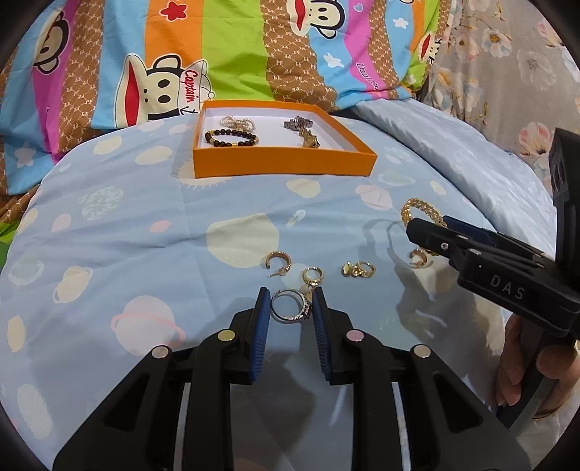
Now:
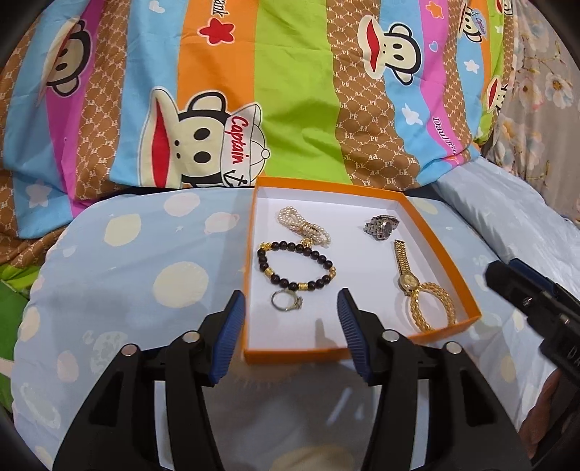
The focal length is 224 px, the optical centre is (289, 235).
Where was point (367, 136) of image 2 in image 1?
[292, 77]
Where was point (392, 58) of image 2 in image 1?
[317, 19]
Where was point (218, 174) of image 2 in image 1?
[176, 110]
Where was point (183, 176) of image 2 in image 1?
[149, 114]
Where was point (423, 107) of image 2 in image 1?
[345, 55]
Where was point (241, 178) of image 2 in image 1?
[193, 111]
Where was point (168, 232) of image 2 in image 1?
[143, 138]
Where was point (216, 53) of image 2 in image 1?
[173, 26]
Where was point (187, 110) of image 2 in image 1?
[152, 68]
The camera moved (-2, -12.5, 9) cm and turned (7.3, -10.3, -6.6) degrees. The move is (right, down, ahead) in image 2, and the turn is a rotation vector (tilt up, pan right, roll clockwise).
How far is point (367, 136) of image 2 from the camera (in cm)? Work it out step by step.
In image 1: (292, 77)
Lens distortion: too large to triangulate
Depth by eye ~ 37.9 cm
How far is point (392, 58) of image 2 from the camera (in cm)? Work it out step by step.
In image 1: (317, 19)
Lens distortion: too large to triangulate
Depth by eye ~ 36.1 cm
